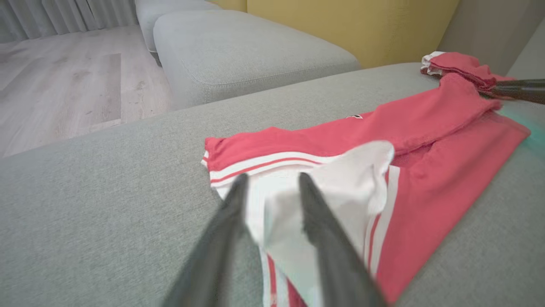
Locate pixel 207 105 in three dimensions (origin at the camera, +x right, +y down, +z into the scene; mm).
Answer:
(-105, -94, 338)

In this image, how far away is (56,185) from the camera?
199 mm

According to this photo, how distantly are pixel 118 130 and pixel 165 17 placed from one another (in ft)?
3.622

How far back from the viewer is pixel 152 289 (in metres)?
0.133

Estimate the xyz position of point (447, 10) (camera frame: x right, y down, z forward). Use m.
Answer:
(0.552, -0.479, 0.619)

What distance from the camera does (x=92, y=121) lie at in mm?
959

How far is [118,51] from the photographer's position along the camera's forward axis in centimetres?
176.5

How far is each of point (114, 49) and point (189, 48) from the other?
5.872 ft

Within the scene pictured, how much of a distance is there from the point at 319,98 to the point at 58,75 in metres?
1.953

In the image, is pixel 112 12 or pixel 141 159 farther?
pixel 112 12

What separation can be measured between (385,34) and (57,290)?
86.0 centimetres

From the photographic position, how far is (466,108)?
0.270 metres

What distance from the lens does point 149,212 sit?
17.4 centimetres

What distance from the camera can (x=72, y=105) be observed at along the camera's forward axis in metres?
1.066

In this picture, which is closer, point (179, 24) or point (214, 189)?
point (214, 189)

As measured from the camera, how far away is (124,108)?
104.9cm

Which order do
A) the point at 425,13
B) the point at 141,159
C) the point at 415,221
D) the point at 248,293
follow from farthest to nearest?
the point at 425,13 → the point at 141,159 → the point at 415,221 → the point at 248,293

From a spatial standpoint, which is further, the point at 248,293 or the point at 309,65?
the point at 309,65

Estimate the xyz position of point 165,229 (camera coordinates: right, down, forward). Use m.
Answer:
(-0.084, 0.053, 0.163)

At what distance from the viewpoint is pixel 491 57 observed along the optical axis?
60.6 cm

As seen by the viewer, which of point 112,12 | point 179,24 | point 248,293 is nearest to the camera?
point 248,293

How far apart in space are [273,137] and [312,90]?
19.8cm

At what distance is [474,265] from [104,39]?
3014 millimetres
